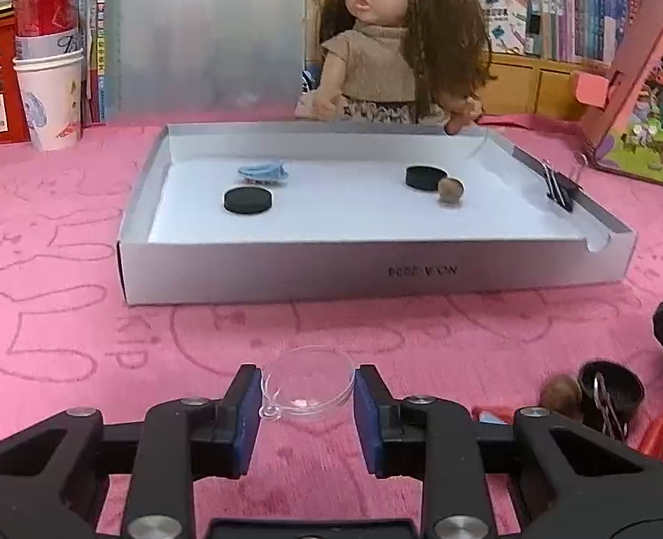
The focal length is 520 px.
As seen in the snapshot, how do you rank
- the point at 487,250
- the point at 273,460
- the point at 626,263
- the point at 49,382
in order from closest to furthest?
the point at 273,460 → the point at 49,382 → the point at 487,250 → the point at 626,263

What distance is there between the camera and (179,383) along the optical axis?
0.685ft

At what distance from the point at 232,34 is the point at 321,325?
16.64 inches

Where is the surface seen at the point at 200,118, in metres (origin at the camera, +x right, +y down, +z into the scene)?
(-0.147, -0.169, 0.559)

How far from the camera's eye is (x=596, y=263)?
0.289m

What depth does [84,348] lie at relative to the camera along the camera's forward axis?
0.220m

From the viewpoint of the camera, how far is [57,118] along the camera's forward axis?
46.3 centimetres

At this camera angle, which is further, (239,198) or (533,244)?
(239,198)

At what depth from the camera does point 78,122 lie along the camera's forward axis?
0.490 meters

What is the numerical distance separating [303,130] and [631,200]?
317mm

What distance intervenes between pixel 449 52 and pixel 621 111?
0.194 meters

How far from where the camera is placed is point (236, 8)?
1.735ft

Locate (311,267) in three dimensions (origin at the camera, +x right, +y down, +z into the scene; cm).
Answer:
(-1.0, -0.1, 25.5)

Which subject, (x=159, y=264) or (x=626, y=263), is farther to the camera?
(x=626, y=263)

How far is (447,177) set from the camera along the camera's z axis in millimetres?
413

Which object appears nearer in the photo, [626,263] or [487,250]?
[487,250]

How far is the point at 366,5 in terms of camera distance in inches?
18.45

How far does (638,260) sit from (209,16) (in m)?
0.493

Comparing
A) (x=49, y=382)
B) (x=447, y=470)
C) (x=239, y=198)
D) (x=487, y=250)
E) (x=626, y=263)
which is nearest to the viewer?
(x=447, y=470)

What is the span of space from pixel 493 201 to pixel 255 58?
1.060 ft

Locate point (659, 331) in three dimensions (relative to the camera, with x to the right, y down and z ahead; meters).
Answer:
(0.159, 0.031, 0.216)

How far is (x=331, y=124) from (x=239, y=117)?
0.163 meters

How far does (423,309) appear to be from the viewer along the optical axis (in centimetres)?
26.6
